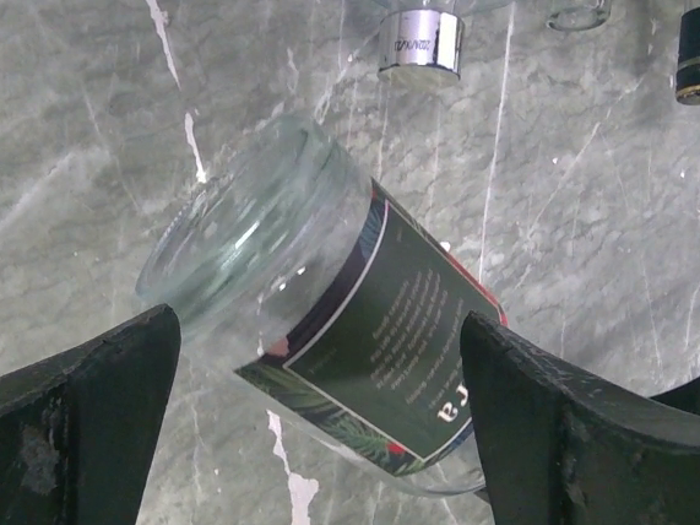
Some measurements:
The front-to-back separation from pixel (x=182, y=321) back to pixel (x=635, y=315) is 0.232 meters.
Measured from the camera, pixel (x=593, y=117) is 0.338 meters away.
Pixel (x=234, y=432) lies at a distance from pixel (x=593, y=117) of about 0.286 meters.
